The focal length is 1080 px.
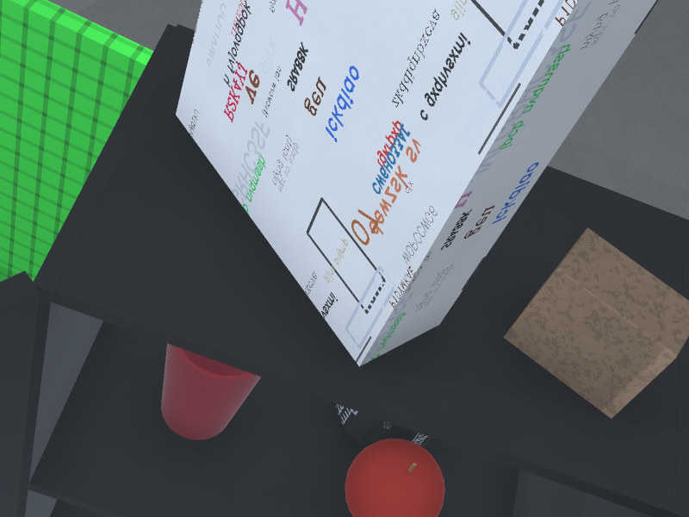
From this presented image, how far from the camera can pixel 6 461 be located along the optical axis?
26.82 inches

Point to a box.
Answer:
[602, 324]

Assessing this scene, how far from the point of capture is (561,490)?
737 millimetres

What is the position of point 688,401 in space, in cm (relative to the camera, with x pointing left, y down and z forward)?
(-19.6, 8.2, 61.2)

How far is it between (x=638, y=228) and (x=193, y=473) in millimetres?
350

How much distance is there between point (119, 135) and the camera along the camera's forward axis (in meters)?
0.61

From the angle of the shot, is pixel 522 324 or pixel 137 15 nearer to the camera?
pixel 522 324

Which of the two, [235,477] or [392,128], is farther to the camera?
[235,477]

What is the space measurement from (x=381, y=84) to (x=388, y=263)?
0.09m

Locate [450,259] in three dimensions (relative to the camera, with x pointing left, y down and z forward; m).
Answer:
(-0.050, 0.001, 0.510)

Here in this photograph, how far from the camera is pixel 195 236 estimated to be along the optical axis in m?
0.58

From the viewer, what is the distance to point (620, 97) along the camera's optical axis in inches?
114.49

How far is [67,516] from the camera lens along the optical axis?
0.97m

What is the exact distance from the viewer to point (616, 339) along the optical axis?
21.73 inches

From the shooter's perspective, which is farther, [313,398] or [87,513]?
[87,513]

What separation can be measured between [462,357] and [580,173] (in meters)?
2.19

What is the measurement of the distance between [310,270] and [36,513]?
0.41 m

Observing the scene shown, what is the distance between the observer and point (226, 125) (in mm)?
583
